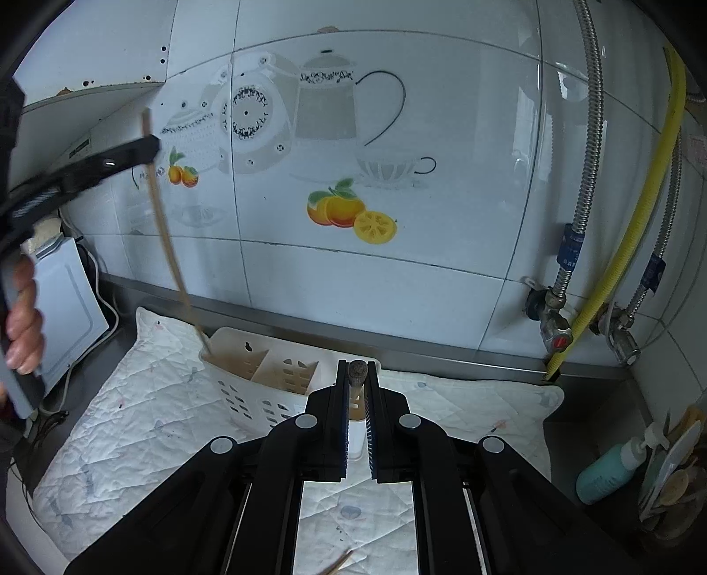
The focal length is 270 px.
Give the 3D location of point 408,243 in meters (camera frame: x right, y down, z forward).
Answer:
(0.060, -0.062, 0.282)

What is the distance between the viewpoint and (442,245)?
0.27 meters

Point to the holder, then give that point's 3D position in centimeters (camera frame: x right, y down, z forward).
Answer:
(248, 403), at (-11.7, 11.4, 27.5)

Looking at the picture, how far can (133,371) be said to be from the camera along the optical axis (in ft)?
1.26

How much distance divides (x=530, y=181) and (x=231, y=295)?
421mm

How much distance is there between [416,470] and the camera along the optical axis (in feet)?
0.21

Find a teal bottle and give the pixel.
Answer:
[606, 473]

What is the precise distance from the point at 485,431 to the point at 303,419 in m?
0.37

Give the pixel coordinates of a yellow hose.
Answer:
(627, 239)

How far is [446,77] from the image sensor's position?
0.18m

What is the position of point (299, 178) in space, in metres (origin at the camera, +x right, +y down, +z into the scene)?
(-0.057, -0.133, 0.269)

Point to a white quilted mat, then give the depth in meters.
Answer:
(132, 419), 0.304 meters

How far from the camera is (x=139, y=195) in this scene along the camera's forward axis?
1.069 ft

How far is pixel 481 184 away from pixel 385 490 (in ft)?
1.19

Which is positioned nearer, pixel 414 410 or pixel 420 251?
pixel 420 251

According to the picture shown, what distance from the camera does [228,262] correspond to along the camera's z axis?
0.36 meters

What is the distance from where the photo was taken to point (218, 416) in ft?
1.14

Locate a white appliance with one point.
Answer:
(71, 301)

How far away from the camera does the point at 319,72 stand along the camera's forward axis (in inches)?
7.80

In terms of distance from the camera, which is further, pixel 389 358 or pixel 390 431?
pixel 389 358

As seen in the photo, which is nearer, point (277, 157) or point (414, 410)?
point (277, 157)

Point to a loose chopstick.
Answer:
(340,563)

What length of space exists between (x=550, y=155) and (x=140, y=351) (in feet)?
2.36
